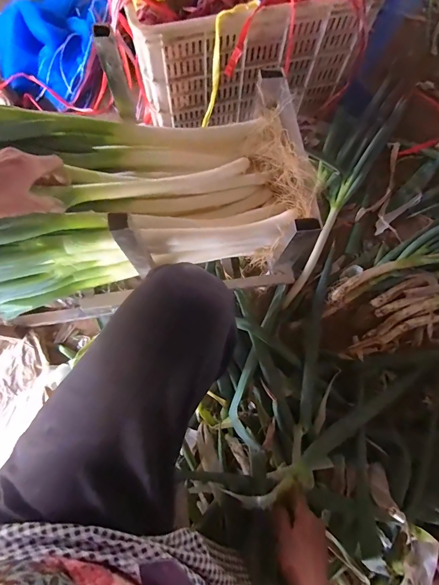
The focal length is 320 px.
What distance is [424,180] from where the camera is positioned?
2.899 ft

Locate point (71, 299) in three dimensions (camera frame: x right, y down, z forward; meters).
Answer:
(-0.348, 0.016, 0.763)

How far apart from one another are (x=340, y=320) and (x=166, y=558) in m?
0.593

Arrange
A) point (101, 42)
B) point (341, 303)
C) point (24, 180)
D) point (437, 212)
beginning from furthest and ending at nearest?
point (437, 212) → point (341, 303) → point (101, 42) → point (24, 180)

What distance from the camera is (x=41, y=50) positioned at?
0.843m

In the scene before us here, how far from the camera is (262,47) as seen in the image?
69.3cm

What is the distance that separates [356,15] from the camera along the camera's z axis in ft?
2.186

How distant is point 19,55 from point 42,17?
0.112 meters

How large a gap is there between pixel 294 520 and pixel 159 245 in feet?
1.445

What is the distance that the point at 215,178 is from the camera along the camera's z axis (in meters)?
0.547

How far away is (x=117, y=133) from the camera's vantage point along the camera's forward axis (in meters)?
0.549

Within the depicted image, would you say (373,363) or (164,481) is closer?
(164,481)

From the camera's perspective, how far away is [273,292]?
75.8cm

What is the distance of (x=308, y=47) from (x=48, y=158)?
645 millimetres

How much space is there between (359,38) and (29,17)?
2.672 ft

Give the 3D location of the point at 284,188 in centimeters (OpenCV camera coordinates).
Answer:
(11.0, -17.5, 54.4)

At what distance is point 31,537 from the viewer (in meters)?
0.302

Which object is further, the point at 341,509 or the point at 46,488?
the point at 341,509

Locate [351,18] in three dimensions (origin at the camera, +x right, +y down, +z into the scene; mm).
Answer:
(273, -569, 672)

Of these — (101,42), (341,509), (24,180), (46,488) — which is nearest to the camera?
(46,488)

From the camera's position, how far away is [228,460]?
0.609 m

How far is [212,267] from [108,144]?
0.347 meters
